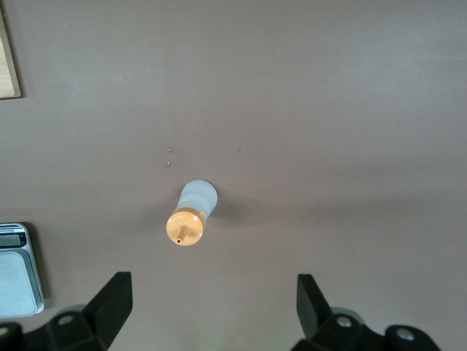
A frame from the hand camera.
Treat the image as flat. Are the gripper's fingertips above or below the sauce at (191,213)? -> below
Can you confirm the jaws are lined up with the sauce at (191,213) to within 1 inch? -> no
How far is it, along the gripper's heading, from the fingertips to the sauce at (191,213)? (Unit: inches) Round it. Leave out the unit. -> 9
